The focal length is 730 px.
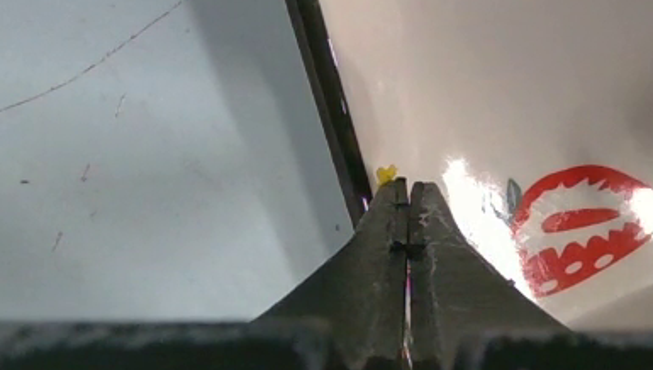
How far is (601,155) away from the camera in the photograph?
0.632 feet

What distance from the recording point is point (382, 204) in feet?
0.418

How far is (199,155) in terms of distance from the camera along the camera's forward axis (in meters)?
0.161

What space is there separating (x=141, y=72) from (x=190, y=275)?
0.182ft

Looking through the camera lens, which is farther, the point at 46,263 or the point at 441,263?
the point at 46,263

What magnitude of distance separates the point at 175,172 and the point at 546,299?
0.392ft

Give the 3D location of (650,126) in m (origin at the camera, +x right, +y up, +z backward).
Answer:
(0.089, 0.016, -0.191)

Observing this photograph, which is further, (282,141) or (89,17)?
(282,141)

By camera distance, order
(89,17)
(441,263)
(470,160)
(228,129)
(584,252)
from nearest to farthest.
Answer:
(441,263)
(89,17)
(228,129)
(470,160)
(584,252)

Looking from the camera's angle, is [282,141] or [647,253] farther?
[647,253]

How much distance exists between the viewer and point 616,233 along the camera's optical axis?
0.695 feet

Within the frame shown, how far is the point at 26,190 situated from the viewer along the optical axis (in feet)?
0.511

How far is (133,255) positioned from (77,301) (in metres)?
0.017

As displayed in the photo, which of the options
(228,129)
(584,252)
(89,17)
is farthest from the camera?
(584,252)

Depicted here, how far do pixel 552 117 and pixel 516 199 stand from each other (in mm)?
25

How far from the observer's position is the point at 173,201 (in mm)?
167

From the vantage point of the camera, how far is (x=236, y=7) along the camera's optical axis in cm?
14.3

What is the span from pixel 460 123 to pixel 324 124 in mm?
33

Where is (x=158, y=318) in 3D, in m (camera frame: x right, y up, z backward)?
(-0.039, -0.031, -0.186)

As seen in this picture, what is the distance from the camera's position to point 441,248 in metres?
0.105

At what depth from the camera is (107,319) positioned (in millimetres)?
182

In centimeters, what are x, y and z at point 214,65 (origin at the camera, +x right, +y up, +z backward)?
(-2.2, 2.4, -14.9)

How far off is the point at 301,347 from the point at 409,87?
0.131 metres
